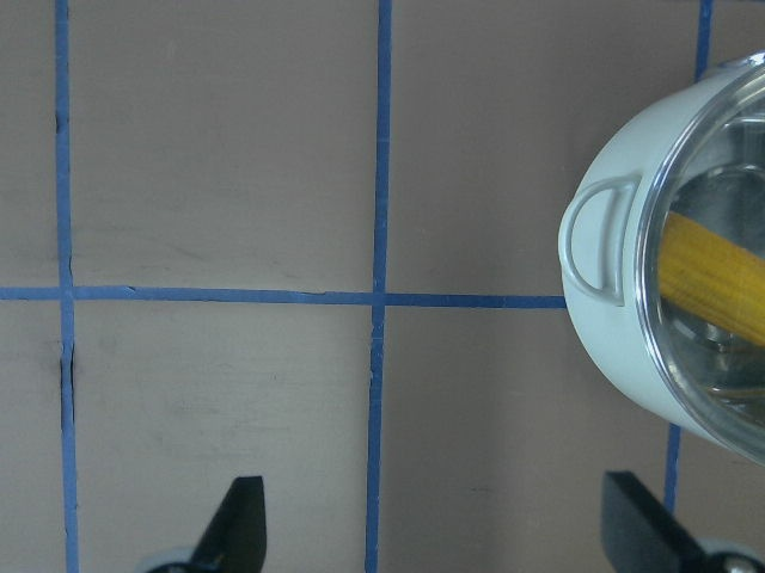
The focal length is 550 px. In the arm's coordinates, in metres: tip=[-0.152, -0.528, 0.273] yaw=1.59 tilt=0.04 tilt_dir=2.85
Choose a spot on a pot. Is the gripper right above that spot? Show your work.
Pot: at (611, 334)
Spot straight below the gripper: (398, 338)
Gap right in the picture ≈ 0.126 m
Gap up in the picture ≈ 0.016 m
Picture right, in the arm's axes = (cos(yaw), sin(yaw)) = (cos(1.59), sin(1.59)) = (-0.019, 1.000)
Picture up, in the arm's axes = (-sin(yaw), cos(yaw)) = (-1.000, -0.019)
Move = gap right × picture right + gap up × picture up = 0.126 × (-0.019, 1.000) + 0.016 × (-1.000, -0.019) = (-0.018, 0.126) m
Target = tip + move = (-0.152, -0.528) + (-0.018, 0.126) = (-0.170, -0.402) m
Distance to move = √((-0.018)² + 0.126²) = 0.127 m
Lined up (within 0.02 m)? 0.127 ≥ 0.02, so no
